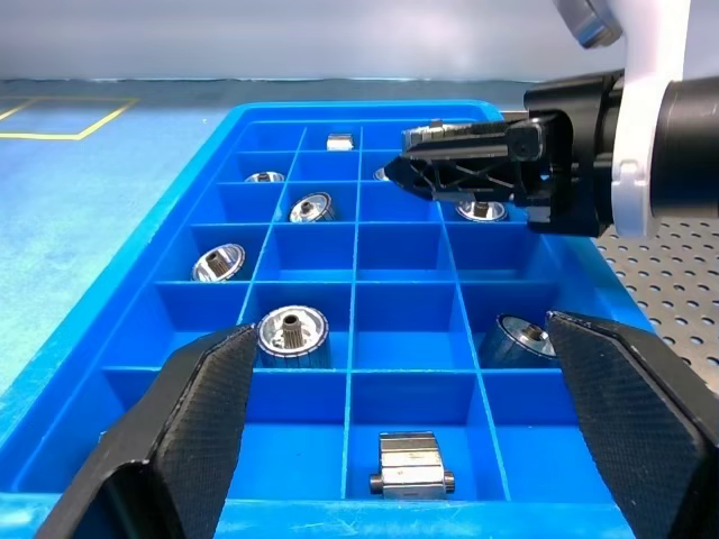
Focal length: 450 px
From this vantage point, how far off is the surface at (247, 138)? about 15.3 in
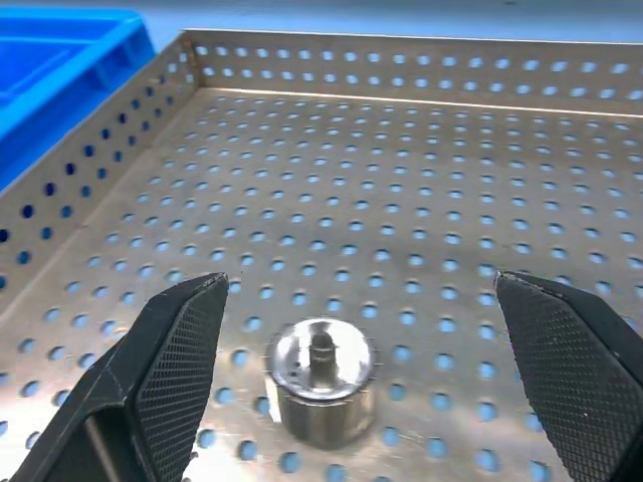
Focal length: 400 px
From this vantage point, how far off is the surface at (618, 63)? about 9.7 in
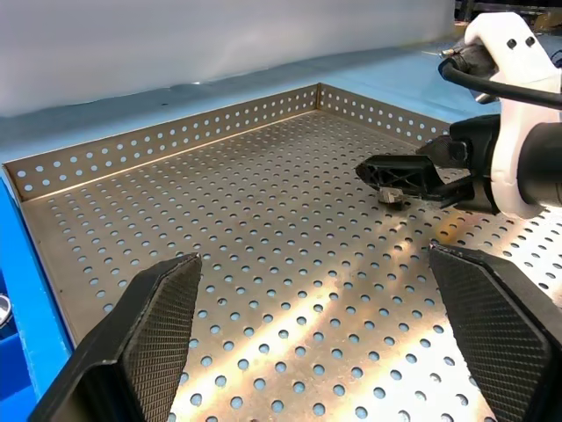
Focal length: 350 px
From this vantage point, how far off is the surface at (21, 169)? about 12.6 in
